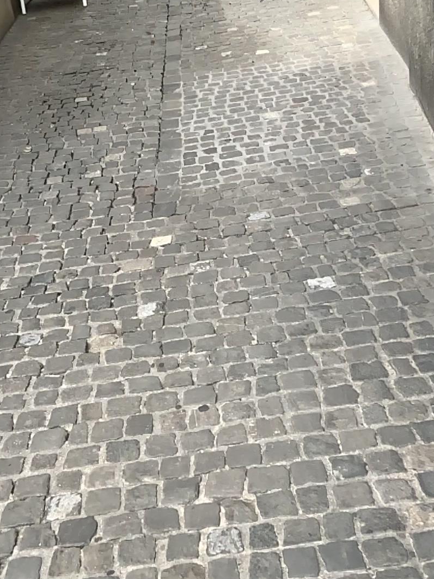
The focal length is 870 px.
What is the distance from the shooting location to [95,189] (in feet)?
14.3

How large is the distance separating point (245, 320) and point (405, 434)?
2.68 ft

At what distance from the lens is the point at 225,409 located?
261 cm

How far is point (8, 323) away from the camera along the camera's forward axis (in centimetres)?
324

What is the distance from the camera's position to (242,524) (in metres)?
2.18

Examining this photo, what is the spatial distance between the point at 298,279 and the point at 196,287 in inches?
15.3

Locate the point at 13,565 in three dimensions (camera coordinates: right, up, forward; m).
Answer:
(-0.49, -0.67, 2.14)

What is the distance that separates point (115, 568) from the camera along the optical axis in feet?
6.88

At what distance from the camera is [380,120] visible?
473 cm

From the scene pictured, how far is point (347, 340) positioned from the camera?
2.87 metres

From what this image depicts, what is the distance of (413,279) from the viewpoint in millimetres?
3170

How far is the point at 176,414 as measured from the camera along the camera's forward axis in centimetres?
262

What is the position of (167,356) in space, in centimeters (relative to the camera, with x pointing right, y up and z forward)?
(-16, -22, 290)

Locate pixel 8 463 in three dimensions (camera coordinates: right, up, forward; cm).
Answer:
(-59, -49, 251)
